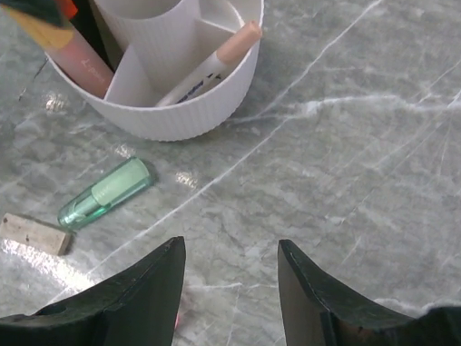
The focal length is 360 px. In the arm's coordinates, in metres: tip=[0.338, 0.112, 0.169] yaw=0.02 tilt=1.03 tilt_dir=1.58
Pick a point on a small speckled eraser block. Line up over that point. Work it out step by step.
Small speckled eraser block: at (26, 231)
Going straight down, the gripper lands at: (234, 252)
Offset right in the image ≈ -0.172 m
Offset up in the image ≈ 0.015 m
Image right, in the arm's axes = (cos(yaw), sin(yaw)) = (cos(0.02), sin(0.02)) = (1.000, 0.020)
Image up, in the arm's axes = (-sin(yaw), cos(yaw)) = (-0.020, 1.000)
Move = offset right × image right + offset up × image up = -0.172 × (1.000, 0.020) + 0.015 × (-0.020, 1.000) = (-0.172, 0.012) m
Target = tip + move = (0.338, 0.112) + (-0.172, 0.012) = (0.166, 0.124) m
Distance to move = √((-0.172)² + 0.012²) = 0.172 m
Lined up to begin with (within 0.02 m)? 0.172 ≥ 0.02, so no
